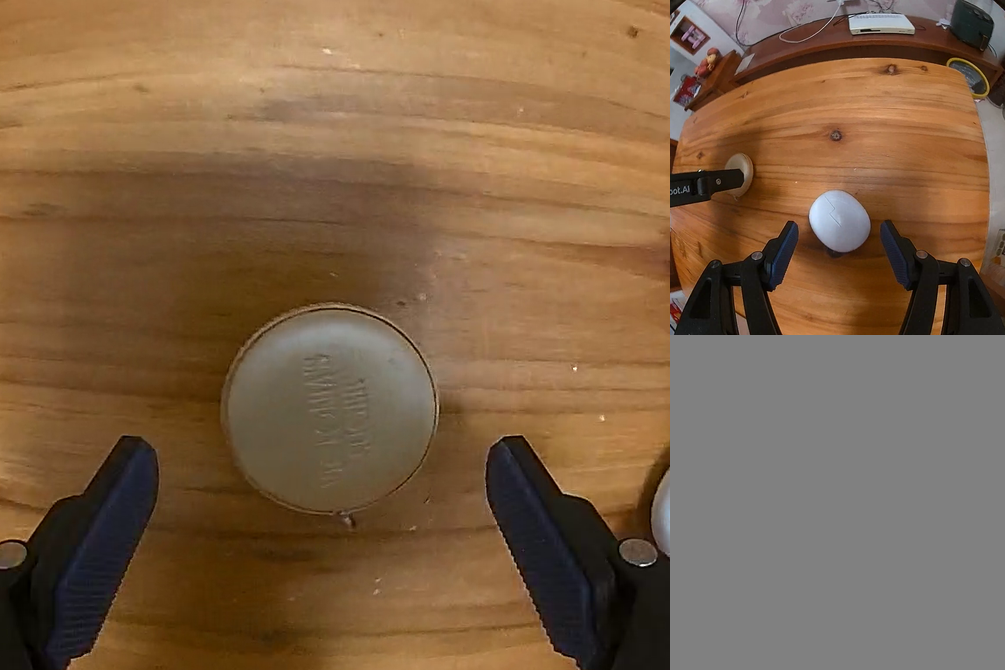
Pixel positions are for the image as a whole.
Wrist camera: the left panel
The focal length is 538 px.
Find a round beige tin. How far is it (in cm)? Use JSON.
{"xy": [327, 406], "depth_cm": 12.4}
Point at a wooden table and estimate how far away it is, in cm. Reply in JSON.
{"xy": [227, 87], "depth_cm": 13.6}
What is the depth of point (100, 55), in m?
0.13
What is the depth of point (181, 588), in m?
0.14
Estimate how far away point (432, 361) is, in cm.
14.2
